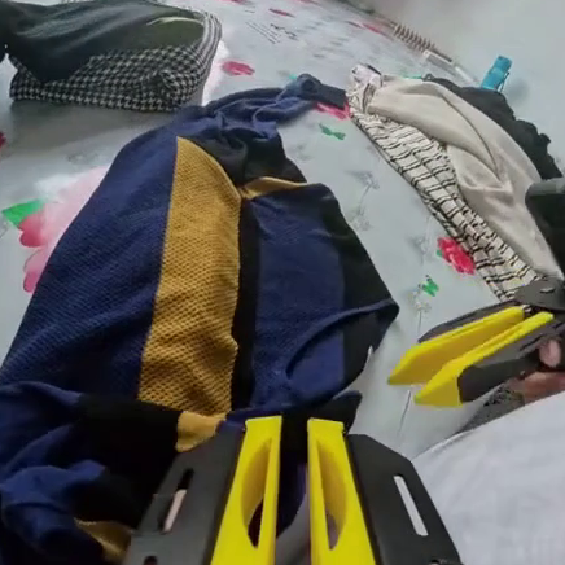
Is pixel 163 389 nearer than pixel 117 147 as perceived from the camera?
Yes

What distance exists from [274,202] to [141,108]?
25.0cm

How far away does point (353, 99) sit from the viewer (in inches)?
27.82

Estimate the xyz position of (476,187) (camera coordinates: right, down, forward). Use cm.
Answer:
(33.8, -19.4, 62.3)

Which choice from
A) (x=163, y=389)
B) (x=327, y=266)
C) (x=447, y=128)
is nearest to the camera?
(x=163, y=389)

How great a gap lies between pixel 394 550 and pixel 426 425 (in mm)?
304

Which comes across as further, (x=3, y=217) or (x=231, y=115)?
(x=231, y=115)

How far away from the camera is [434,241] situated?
534 millimetres

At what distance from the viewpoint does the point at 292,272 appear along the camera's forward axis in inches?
15.15

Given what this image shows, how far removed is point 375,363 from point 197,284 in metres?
0.186

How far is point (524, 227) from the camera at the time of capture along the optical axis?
2.119 feet

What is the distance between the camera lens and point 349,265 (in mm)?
419

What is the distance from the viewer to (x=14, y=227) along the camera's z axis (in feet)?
1.087

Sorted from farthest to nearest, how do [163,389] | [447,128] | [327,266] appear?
[447,128], [327,266], [163,389]

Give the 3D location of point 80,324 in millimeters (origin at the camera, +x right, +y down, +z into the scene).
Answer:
(-155, 22, 262)

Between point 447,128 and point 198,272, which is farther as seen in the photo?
point 447,128

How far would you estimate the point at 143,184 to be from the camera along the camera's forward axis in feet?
1.193

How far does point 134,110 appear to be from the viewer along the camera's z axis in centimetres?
49.7

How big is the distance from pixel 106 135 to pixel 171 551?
50.9cm

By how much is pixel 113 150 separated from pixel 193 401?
341 millimetres

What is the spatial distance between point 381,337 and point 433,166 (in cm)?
39.3

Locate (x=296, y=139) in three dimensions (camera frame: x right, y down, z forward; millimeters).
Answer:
(18, -218, 556)

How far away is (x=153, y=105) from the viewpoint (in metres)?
0.495
